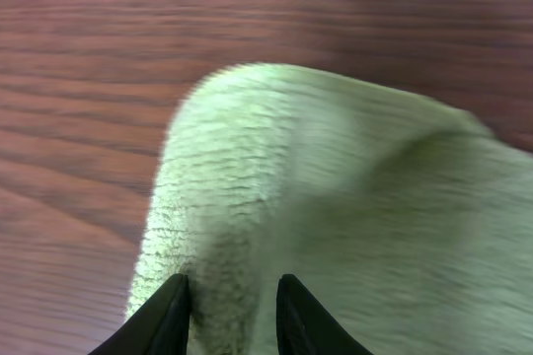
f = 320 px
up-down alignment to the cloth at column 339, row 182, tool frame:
Up 2.1 cm
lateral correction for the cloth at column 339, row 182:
Right
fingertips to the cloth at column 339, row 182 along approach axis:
3.1 cm
